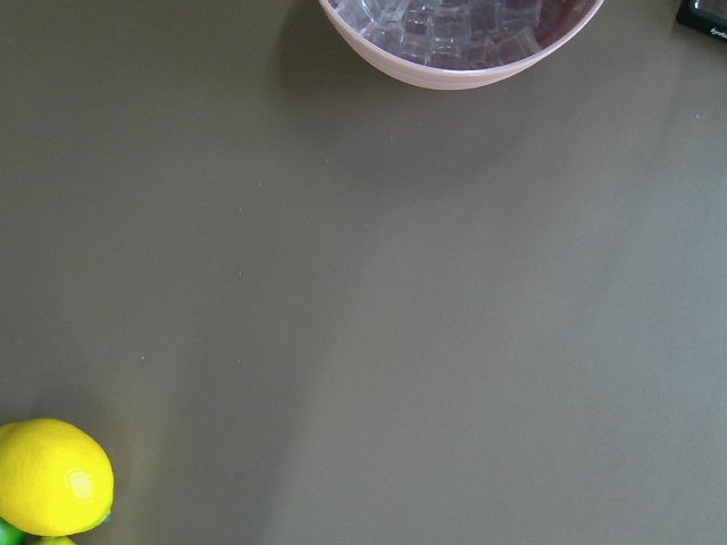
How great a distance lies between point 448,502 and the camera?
383 millimetres

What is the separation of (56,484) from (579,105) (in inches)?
17.83

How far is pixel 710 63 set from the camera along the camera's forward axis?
405 mm

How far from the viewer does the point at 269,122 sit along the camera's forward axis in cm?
40.1

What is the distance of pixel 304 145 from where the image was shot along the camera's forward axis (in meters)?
0.40

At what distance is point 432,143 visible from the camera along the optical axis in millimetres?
400

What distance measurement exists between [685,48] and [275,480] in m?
0.45

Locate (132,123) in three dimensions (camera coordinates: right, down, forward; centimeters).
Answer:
(-17.7, -11.3, 40.0)

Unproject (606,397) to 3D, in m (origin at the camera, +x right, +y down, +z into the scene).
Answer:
(0.178, 0.094, 0.388)

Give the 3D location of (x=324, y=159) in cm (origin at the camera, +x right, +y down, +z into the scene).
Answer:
(-3.1, -8.5, 39.9)

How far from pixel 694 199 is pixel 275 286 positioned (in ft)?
1.06

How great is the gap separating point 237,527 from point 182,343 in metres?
0.14

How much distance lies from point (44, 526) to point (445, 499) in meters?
0.27

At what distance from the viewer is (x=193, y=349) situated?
1.279 feet

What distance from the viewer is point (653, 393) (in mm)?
388

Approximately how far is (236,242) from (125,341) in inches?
4.33

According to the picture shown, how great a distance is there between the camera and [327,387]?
0.39 metres

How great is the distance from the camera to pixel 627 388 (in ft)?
1.27
